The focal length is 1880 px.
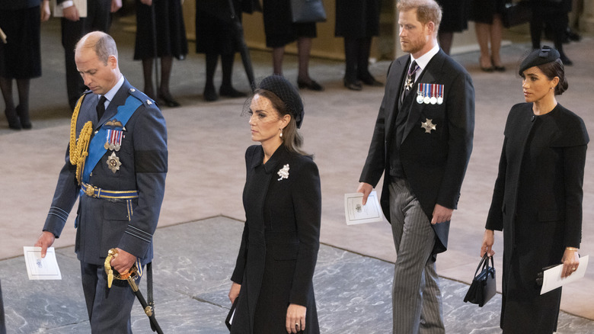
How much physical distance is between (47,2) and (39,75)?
0.83 meters

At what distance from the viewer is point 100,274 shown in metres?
8.00

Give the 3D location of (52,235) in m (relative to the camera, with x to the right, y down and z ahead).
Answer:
(-1.06, 0.30, 8.18)

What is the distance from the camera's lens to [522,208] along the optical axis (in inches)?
328

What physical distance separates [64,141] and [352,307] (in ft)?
26.8

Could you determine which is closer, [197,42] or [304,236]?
[304,236]

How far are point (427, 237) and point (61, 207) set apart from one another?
1.70 metres

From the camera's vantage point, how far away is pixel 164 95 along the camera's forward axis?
21687 millimetres

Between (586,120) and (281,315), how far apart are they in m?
13.4

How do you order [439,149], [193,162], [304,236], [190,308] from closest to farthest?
[304,236] < [439,149] < [190,308] < [193,162]

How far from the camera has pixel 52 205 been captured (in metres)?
8.31

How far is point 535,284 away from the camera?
27.1 ft

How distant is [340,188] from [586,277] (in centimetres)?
420

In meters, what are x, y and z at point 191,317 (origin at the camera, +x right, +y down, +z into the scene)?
(-0.59, 0.84, 10.48)

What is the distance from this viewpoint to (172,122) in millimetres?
20078

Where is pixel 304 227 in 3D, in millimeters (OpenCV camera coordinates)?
(30, 230, 7148)

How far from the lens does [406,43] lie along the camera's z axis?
8672mm

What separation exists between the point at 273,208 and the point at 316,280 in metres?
4.46

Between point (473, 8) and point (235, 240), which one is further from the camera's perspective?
point (473, 8)

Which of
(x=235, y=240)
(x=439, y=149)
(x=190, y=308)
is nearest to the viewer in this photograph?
(x=439, y=149)

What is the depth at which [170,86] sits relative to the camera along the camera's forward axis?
24.2 m

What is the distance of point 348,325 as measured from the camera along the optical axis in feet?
33.7

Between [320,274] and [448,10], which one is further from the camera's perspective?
[448,10]
